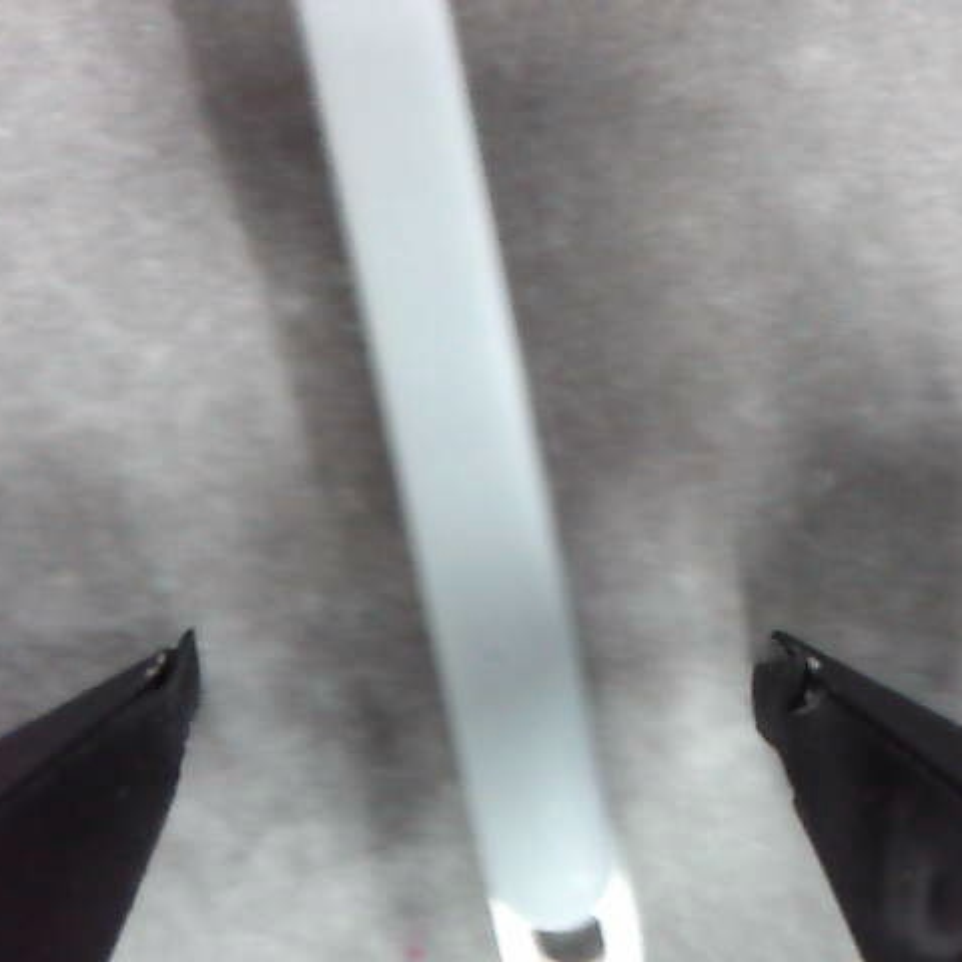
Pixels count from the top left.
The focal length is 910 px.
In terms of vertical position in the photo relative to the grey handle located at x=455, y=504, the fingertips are further down.
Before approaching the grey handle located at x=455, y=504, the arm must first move 0.004 m left and 0.025 m up.
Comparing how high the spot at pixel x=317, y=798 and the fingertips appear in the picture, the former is lower.
